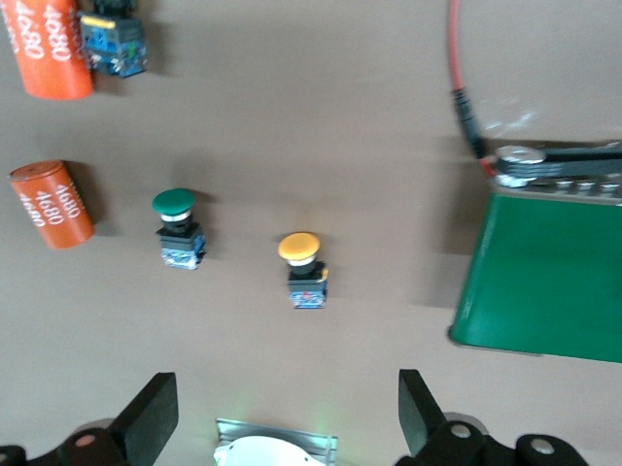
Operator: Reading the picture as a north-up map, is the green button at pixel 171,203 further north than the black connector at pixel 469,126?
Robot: No
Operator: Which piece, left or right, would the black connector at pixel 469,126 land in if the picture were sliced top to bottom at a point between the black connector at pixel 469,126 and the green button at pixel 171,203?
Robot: Right
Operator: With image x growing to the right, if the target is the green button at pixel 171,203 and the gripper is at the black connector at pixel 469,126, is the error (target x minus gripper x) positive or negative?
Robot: Negative
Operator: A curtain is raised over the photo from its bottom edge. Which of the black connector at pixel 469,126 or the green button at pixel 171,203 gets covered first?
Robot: The green button
